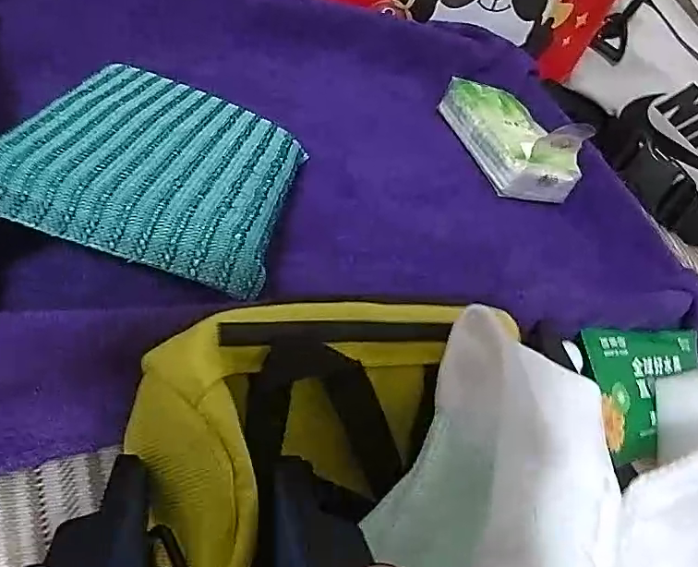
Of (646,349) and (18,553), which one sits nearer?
(18,553)

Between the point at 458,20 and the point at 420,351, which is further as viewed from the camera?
the point at 458,20

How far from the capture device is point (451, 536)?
10.9 cm

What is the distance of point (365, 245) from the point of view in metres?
0.213

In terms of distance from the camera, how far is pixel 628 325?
0.226 metres

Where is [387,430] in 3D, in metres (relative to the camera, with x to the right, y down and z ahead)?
(0.009, 0.033, 0.126)

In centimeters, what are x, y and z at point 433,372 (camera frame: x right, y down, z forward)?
(2.1, 2.1, 13.6)

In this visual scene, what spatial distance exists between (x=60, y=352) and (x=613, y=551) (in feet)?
0.495

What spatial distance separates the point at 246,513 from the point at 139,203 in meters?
0.083

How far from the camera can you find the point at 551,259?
0.879 ft

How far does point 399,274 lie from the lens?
8.33 inches

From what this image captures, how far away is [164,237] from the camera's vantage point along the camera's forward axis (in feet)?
0.440

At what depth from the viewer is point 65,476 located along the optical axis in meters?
0.121

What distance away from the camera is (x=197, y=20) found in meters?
0.248

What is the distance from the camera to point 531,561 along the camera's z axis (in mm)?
109

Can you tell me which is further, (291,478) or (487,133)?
(487,133)

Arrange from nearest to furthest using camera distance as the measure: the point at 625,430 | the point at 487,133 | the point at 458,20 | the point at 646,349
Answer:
the point at 625,430
the point at 646,349
the point at 487,133
the point at 458,20

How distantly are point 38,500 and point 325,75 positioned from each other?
0.248 m

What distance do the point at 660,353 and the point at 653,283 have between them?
0.041 meters

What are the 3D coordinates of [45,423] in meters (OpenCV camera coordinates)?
(-0.069, 0.032, 0.114)

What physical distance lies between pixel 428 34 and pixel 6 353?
301mm

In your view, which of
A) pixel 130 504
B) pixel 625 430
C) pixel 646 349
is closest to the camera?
pixel 130 504

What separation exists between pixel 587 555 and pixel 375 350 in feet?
0.246
